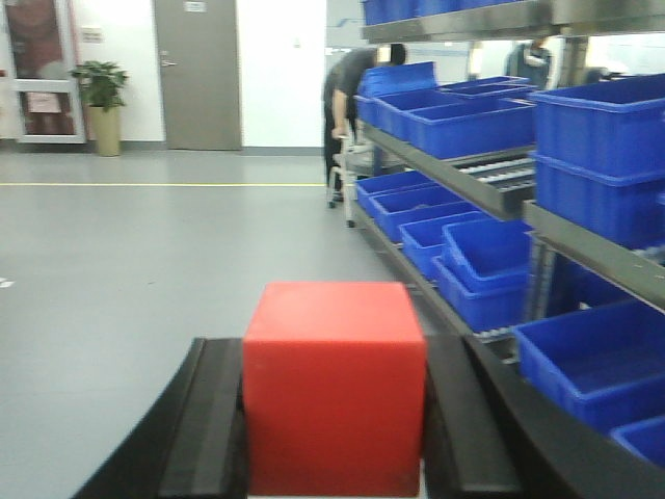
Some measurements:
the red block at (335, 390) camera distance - 9 cm.
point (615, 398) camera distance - 123 cm.
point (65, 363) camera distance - 188 cm.
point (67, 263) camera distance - 268 cm.
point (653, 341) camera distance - 156 cm.
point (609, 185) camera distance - 109 cm.
